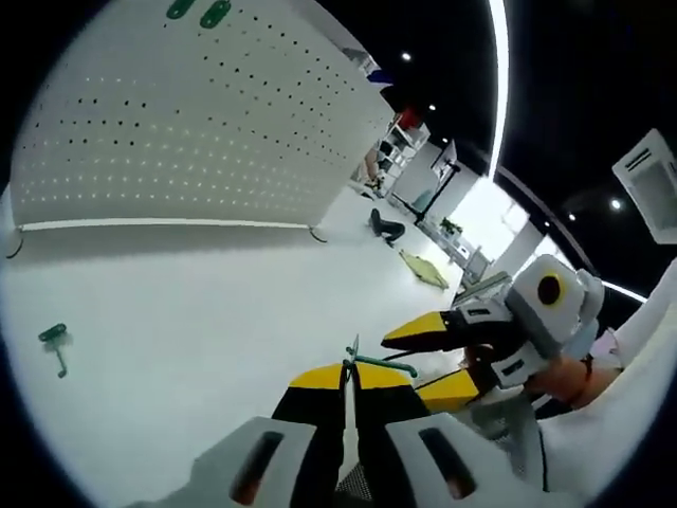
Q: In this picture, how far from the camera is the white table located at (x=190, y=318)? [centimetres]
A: Roughly 20.6cm from the viewpoint.
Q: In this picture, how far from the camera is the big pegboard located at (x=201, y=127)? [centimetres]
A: Roughly 21.8cm from the viewpoint.
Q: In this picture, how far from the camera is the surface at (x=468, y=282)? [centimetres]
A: Roughly 321.0cm from the viewpoint.
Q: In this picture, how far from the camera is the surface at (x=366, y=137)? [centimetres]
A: Roughly 45.6cm from the viewpoint.
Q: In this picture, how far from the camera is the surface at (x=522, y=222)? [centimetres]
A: Roughly 412.0cm from the viewpoint.
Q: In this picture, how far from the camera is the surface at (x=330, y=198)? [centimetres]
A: Roughly 54.6cm from the viewpoint.
